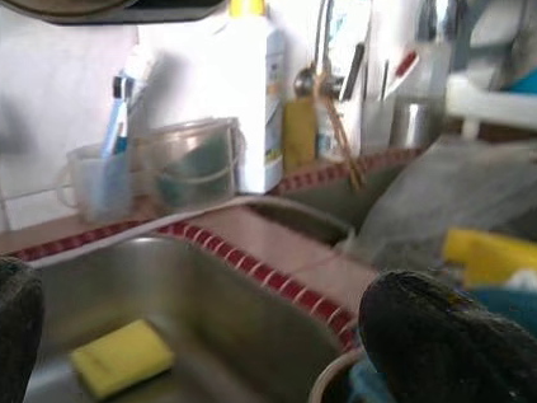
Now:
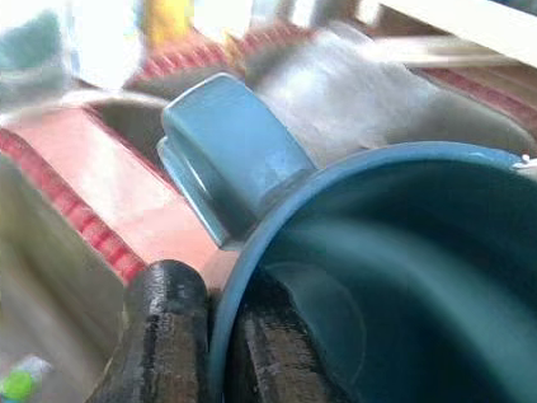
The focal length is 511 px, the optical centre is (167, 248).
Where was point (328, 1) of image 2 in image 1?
[431, 127]
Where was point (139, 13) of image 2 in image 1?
[280, 139]
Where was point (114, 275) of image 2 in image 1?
[291, 306]
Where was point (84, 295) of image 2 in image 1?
[257, 343]
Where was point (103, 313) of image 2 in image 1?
[277, 353]
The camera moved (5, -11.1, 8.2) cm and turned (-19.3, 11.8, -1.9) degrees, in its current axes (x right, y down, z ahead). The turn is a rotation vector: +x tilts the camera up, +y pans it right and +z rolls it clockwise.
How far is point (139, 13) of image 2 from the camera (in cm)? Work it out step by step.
Match in image 1: (280, 139)
Lens distortion: small
With the camera's turn undone = (280, 139) rotated by (19.3, -11.8, 1.9) degrees = (187, -55)
Disparity in y = -55 − 13 = -68 px
Pixels from centre = -55 − 248 = -303 px
Depth = (focal length × move down − pixels from centre × move ahead) ÷ disparity = (511 × (-11.1) − (-303) × 8.2) ÷ (-68) = (-5672.1 − (-2484.6)) ÷ (-68) = -3187.5 ÷ (-68) = 46.9 cm
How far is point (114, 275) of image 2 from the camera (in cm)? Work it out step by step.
Match in image 1: (291, 306)
Lens distortion: small
With the camera's turn undone = (291, 306) rotated by (19.3, -11.8, 1.9) degrees = (185, 134)
Disparity in y = 134 − 275 = -141 px
Pixels from centre = 134 − 248 = -114 px
Depth = (focal length × move down − pixels from centre × move ahead) ÷ disparity = (511 × (-11.1) − (-114) × 8.2) ÷ (-141) = (-5672.1 − (-934.8)) ÷ (-141) = -4737.3 ÷ (-141) = 33.6 cm
